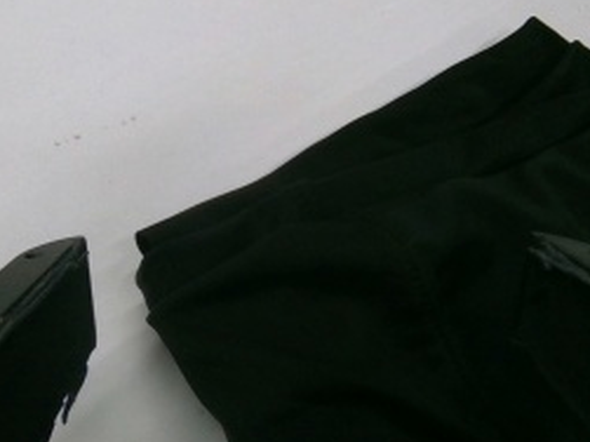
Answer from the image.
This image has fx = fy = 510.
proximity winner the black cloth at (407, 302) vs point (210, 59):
the black cloth at (407, 302)
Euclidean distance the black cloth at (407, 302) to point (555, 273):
2.9 centimetres
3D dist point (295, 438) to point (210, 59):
13.2 centimetres
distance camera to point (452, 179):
14.0 centimetres
